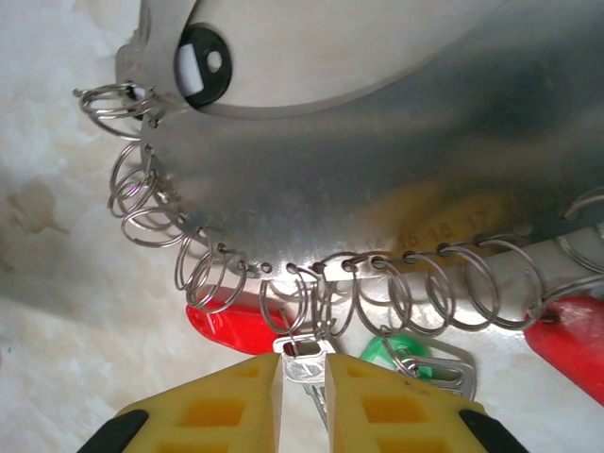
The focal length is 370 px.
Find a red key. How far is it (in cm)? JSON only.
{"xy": [222, 323], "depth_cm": 14.4}
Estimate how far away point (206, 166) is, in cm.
12.8
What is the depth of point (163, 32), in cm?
11.9
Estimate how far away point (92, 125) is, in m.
0.145
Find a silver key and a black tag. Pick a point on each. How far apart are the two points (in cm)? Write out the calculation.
Silver key: at (309, 356), depth ≈ 13.4 cm
Black tag: at (203, 64), depth ≈ 11.6 cm
Gap across the image ≈ 10.3 cm
Depth gap = 13.4 − 11.6 = 1.8 cm
Total distance = √(gap across the image² + depth gap²) = √(10.3² + 1.8²) = 10.5 cm
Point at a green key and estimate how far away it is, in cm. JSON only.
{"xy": [401, 347], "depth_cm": 11.7}
